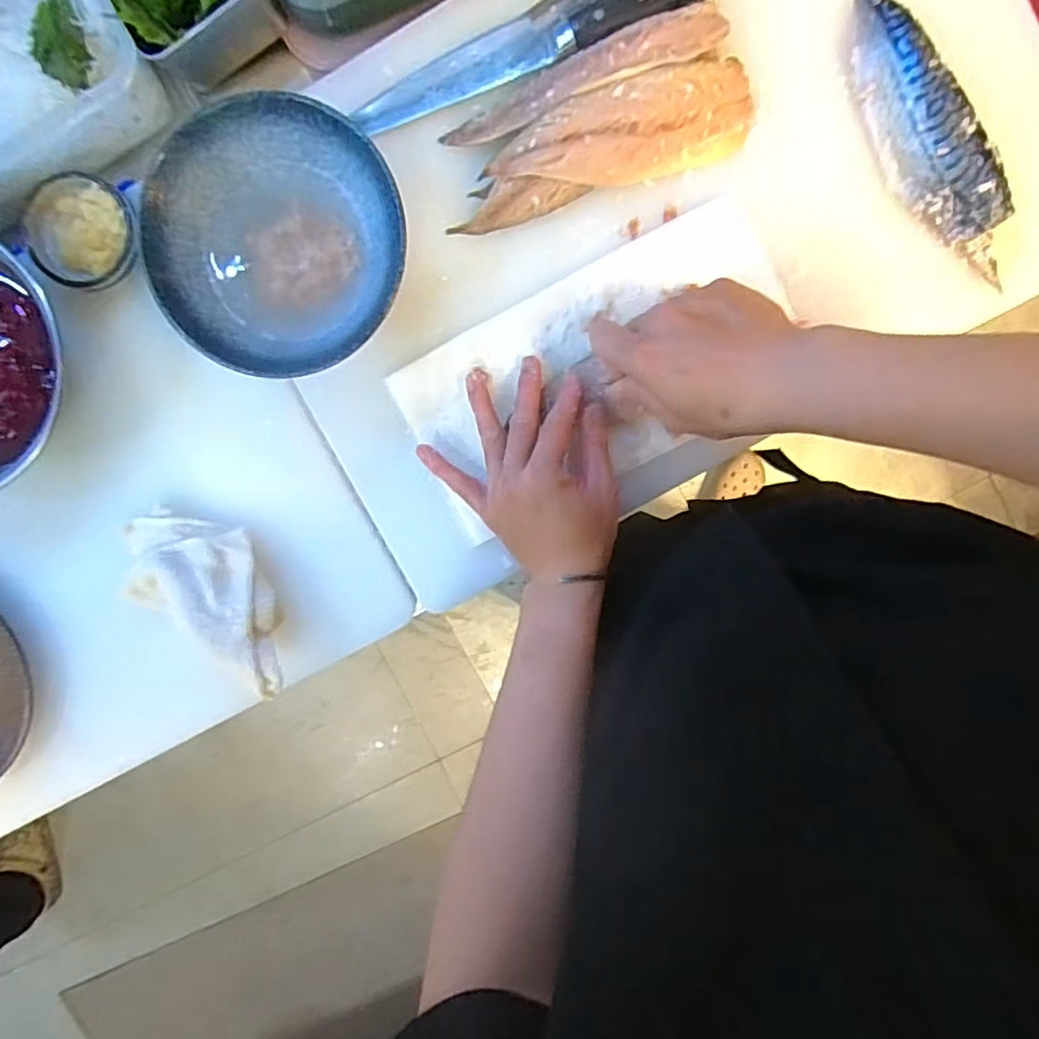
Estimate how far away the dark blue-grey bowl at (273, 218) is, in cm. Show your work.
Endpoints: (278, 90), (278, 379)
Real span: about 20.0 cm
Apparent span = 379 - 90 = 289 px
Focal length: about 620 px
Depth = focal length * real span / apparent span = 620 * 20.0 / 289 = 42.9 cm
